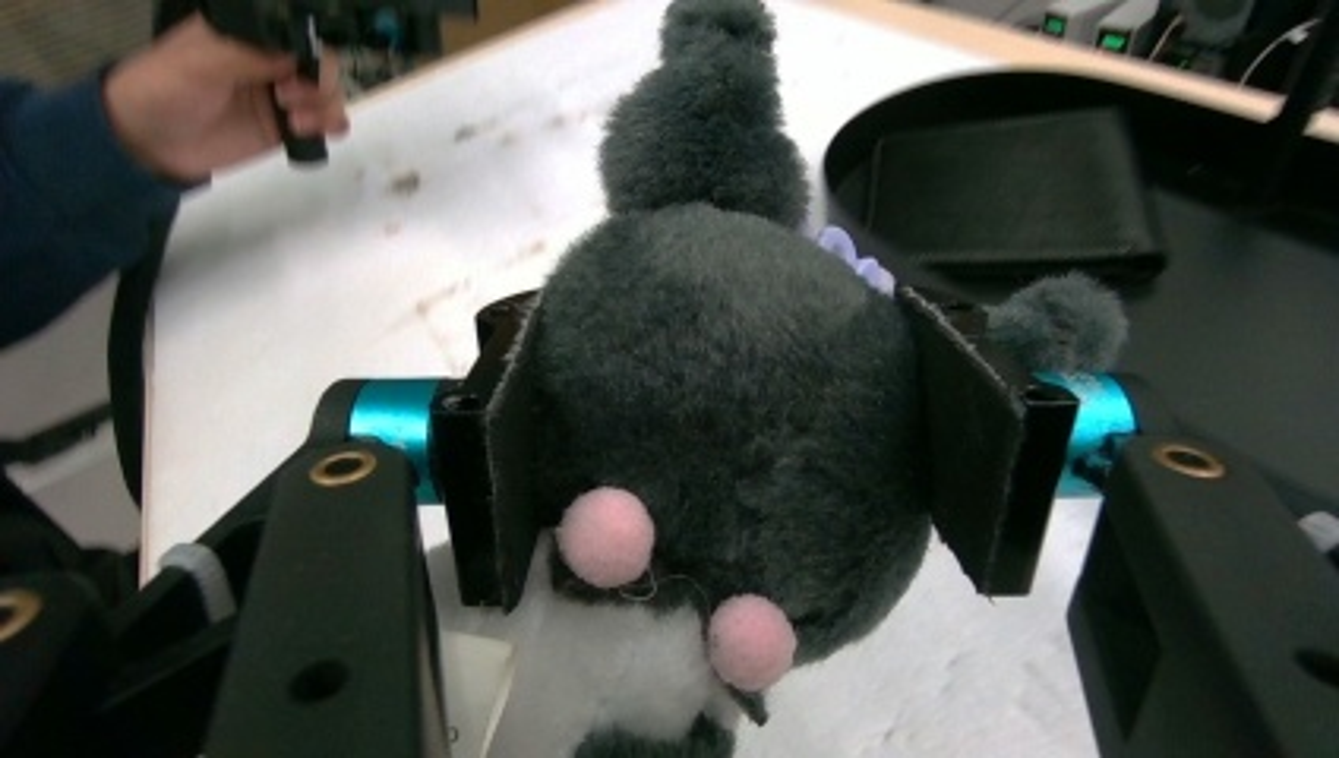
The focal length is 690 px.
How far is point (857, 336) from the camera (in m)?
0.096
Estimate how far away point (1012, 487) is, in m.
0.081
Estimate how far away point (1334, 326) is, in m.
0.232
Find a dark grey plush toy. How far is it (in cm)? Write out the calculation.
Location: (731, 424)
Endpoints: (539, 383), (918, 369)
Apparent size = sqrt((918 - 539)^2 + (383 - 369)^2) = 379 px
True size ≈ 5.5 cm
Depth = focal length * true size / apparent size = 690 * 5.5 / 379 = 10.0 cm
